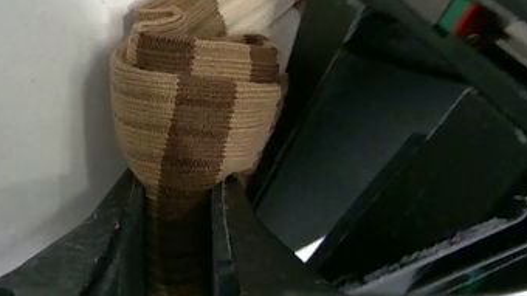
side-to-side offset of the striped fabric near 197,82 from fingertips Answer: right: 0.4 cm
